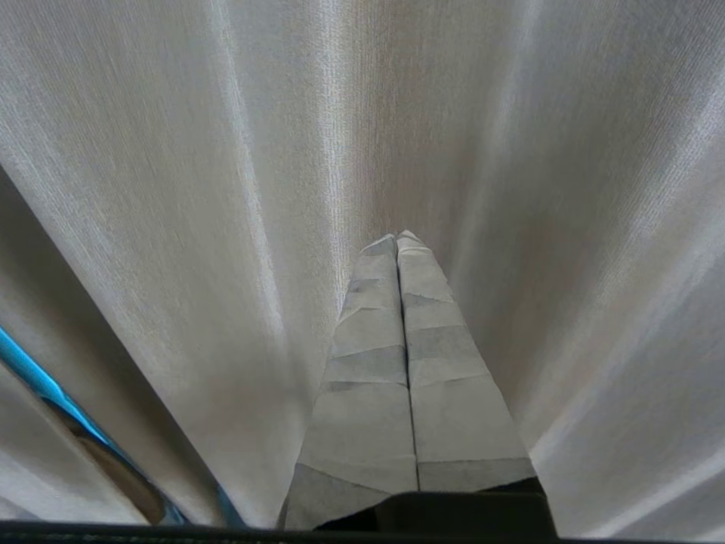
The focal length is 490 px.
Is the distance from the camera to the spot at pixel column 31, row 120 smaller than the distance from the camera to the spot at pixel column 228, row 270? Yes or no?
yes
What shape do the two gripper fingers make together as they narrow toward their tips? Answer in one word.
Triangle
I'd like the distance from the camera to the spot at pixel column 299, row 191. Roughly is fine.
roughly 54 cm
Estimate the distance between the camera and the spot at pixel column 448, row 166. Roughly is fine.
roughly 50 cm
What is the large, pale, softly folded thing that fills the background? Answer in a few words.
Folded fabric, like a curtain
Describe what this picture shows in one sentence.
Two pale, wrapped gripper fingers held together point toward a light grey-beige fabric hanging in folds, with a strip of bright blue showing at the lower left.
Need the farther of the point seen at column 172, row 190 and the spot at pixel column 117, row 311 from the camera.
the spot at pixel column 117, row 311
